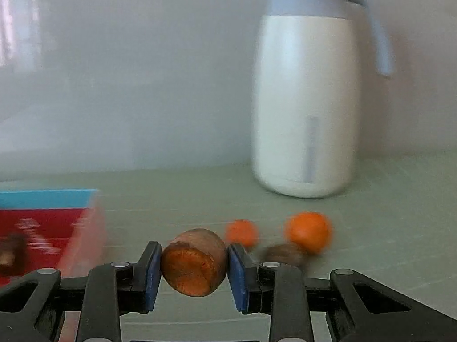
If the photo is trimmed a little at a time from the bottom, which of the jug at (x=307, y=85) or the brown fruit at (x=194, y=263) gets cut off first? the brown fruit
Cropping away the half of the image without the jug at (x=307, y=85), which half would be kept, right or left? right
From the camera's view, the space between the jug at (x=307, y=85) and the brown fruit at (x=194, y=263) lies on which side of the jug at (x=307, y=85), left or right? left
If one arm comes in from the left edge of the photo and another from the right, which arm is farther from the box at (x=60, y=223), right or left? right
